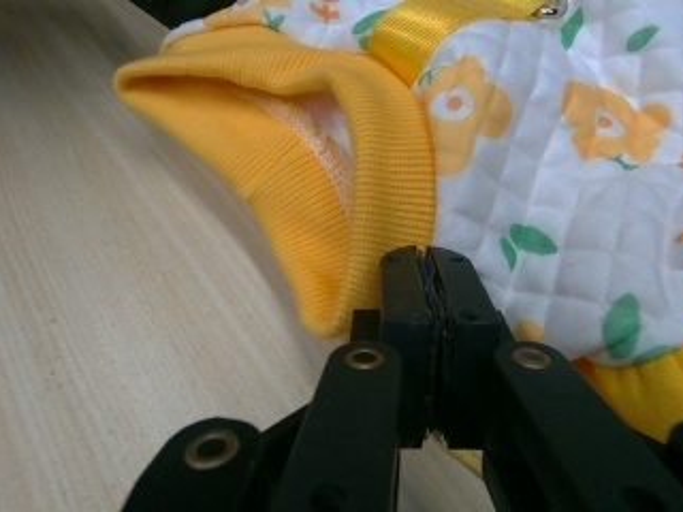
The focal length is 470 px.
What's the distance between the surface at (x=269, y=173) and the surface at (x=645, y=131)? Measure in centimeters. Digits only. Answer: 9.1
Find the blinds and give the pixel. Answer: Not found.
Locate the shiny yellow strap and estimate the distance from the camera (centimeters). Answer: (x=421, y=24), 10.5 centimetres
